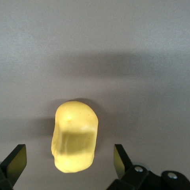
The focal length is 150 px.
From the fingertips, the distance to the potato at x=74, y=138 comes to 0.02 metres.
